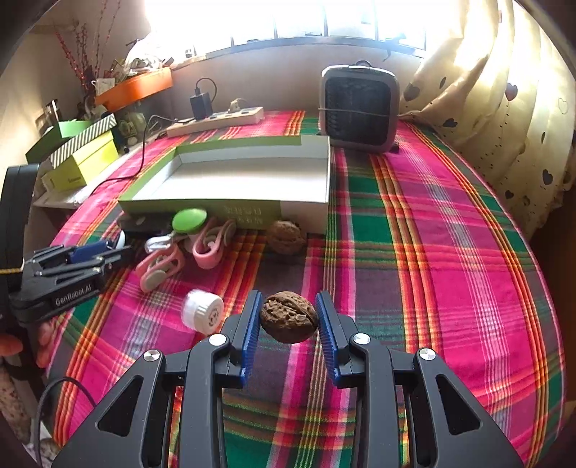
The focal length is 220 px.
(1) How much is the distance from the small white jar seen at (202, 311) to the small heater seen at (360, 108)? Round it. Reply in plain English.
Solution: They're about 0.30 metres apart.
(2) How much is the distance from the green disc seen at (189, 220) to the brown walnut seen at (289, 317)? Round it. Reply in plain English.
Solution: They're about 0.12 metres apart.
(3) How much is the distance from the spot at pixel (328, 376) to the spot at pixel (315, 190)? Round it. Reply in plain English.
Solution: They're about 0.18 metres apart.
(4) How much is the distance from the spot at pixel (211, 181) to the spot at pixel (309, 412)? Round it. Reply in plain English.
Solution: They're about 0.27 metres apart.
